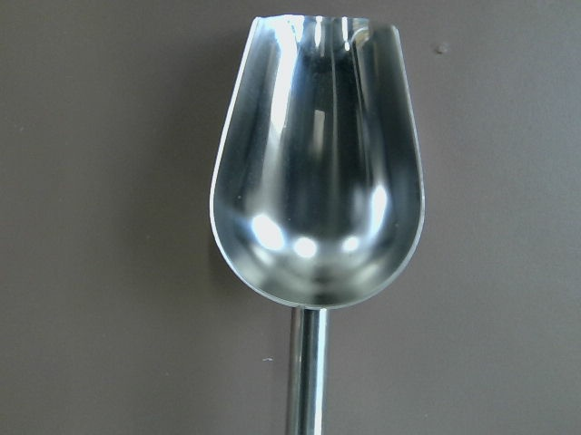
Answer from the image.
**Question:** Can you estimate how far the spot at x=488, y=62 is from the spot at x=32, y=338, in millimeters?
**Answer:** ~301 millimetres.

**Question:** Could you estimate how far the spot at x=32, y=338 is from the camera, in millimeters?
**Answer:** ~246 millimetres.

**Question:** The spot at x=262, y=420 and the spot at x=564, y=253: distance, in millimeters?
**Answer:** ~196 millimetres.

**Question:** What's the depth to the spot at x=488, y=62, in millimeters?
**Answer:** ~223 millimetres.

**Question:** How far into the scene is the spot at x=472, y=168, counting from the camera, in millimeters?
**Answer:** ~229 millimetres.

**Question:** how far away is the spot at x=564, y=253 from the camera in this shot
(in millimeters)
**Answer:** ~232 millimetres.

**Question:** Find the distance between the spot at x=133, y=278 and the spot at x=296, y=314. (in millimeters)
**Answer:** ~95 millimetres.

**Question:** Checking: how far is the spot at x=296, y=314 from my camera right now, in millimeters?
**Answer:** ~241 millimetres.

